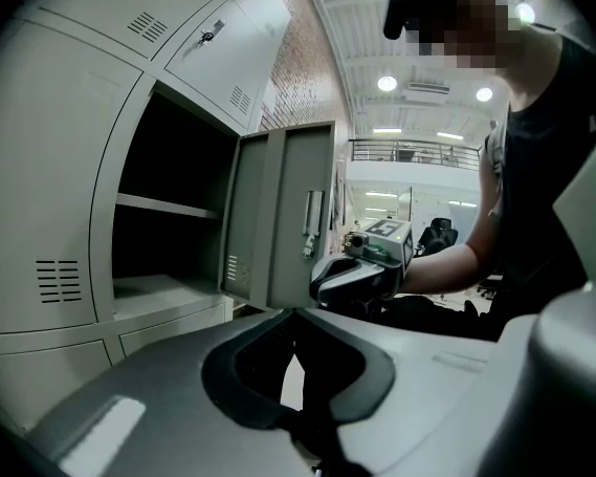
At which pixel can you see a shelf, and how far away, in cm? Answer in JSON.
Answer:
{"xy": [164, 208], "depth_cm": 25.6}

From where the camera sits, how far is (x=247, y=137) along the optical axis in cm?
36.8

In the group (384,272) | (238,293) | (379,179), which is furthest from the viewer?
(379,179)

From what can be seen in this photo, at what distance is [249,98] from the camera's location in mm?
368

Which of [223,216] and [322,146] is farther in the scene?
[223,216]

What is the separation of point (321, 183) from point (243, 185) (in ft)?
0.660

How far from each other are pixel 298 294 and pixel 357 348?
0.266 metres

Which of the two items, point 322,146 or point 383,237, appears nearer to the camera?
point 383,237

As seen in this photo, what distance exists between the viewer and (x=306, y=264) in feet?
1.002

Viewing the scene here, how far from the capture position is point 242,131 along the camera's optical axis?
37.7 centimetres

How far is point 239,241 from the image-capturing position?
0.375 meters

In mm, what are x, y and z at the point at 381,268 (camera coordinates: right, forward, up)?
(109, 190, -40)

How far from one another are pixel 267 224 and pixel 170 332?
0.309m

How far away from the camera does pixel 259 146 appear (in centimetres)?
36.3

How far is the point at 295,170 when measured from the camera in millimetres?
321

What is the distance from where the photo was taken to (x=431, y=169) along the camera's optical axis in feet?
8.883

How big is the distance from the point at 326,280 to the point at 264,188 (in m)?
0.260

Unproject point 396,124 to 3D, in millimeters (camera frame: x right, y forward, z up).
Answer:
(2505, 3101, 2920)
